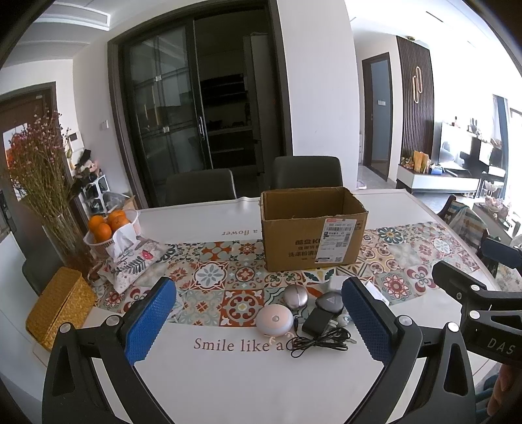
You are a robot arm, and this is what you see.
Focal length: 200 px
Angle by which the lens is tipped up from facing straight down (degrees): 60°
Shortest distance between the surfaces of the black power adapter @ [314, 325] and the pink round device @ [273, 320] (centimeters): 2.1 cm
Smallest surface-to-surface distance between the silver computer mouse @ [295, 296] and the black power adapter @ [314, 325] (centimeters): 2.7 cm
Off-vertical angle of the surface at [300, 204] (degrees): 0°
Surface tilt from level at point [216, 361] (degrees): 0°
